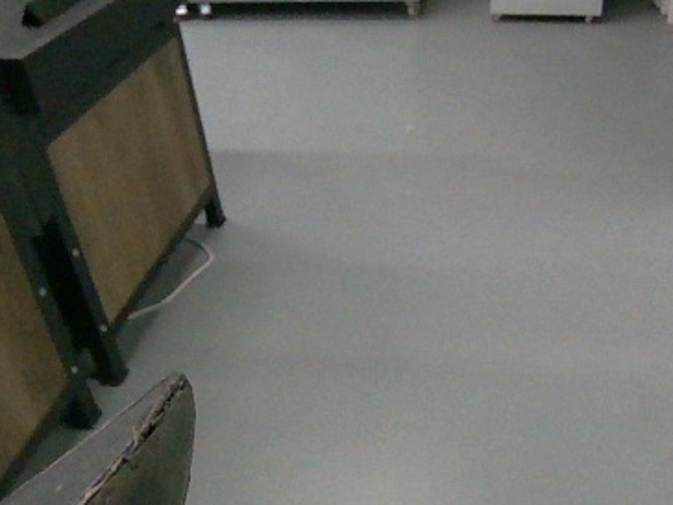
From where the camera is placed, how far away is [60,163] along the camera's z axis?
4.497ft

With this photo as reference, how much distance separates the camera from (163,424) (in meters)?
0.09

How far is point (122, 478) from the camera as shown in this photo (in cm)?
8.3

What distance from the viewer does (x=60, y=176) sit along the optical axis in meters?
1.38

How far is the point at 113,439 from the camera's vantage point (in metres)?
0.09

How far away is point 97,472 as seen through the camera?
3.21 inches

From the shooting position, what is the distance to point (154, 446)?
0.09m
